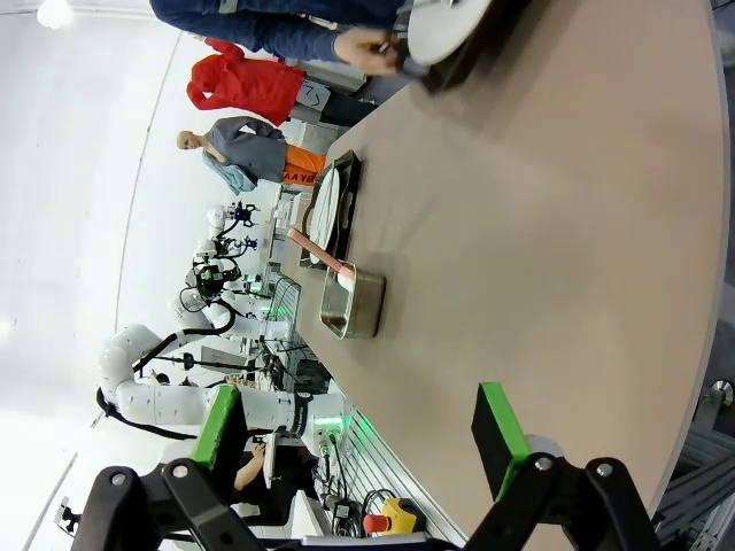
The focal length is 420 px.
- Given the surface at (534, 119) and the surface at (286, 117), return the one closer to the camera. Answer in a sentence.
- Between the surface at (286, 117) and the surface at (534, 119), the nearer to the camera turns out to be the surface at (534, 119).
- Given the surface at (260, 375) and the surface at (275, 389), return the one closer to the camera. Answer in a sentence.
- Between the surface at (275, 389) and the surface at (260, 375), the nearer to the camera turns out to be the surface at (275, 389).
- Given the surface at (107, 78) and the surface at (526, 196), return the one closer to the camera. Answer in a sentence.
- Between the surface at (526, 196) and the surface at (107, 78), the nearer to the camera turns out to be the surface at (526, 196).
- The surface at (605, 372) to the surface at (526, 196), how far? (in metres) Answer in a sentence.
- distance from the surface at (605, 372) to the surface at (526, 196) is roughly 0.19 meters
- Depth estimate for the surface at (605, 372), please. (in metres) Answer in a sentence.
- The surface at (605, 372) appears at a camera distance of 0.27 meters.
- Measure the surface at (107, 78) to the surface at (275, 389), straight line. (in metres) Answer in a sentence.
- Taking depth into account, the surface at (107, 78) and the surface at (275, 389) are 3.86 meters apart.
